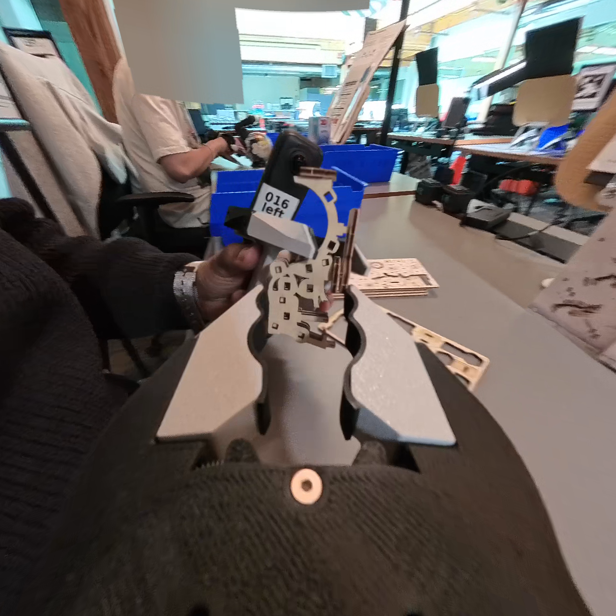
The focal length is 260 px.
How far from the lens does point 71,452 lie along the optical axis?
0.508 ft

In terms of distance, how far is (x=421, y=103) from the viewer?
232.4cm

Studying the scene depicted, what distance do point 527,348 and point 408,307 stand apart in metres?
0.134

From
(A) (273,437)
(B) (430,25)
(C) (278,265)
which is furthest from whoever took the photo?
(B) (430,25)

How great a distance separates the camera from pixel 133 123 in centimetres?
93.2

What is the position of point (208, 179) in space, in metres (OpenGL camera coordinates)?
(-0.436, 0.559, -1.127)

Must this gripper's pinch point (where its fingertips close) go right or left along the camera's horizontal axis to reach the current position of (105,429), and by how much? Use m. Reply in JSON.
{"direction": "left", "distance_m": 0.134}

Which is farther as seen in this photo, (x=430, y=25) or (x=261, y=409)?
(x=430, y=25)

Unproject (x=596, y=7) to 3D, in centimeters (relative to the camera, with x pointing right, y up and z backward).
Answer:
(498.6, 519.7, -446.5)

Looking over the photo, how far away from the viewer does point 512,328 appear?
31.6 centimetres

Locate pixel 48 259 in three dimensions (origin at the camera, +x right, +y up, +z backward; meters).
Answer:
(-0.225, 0.042, -0.224)

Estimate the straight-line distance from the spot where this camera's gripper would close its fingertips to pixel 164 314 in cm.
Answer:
17.6

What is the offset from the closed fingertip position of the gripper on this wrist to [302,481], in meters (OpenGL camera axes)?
(-0.001, -0.049, 0.101)

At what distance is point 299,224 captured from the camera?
0.451ft

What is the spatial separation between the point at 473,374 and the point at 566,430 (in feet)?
0.244

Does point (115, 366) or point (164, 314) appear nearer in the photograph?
point (164, 314)

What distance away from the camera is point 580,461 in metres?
0.195

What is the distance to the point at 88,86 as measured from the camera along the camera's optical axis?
10.384 feet

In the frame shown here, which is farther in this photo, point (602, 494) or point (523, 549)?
point (602, 494)

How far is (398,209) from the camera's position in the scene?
2.292 ft

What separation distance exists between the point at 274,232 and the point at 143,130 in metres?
1.115

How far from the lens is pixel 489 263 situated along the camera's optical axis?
45.1cm

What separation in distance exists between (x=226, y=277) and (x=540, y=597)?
0.725 feet

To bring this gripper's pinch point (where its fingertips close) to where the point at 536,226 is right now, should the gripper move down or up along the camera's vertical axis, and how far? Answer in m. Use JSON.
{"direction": "up", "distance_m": 0.171}

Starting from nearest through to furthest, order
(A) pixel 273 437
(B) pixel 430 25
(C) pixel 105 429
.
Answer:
(C) pixel 105 429 → (A) pixel 273 437 → (B) pixel 430 25

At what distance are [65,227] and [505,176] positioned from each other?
94.83 inches

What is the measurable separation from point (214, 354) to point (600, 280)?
1.327ft
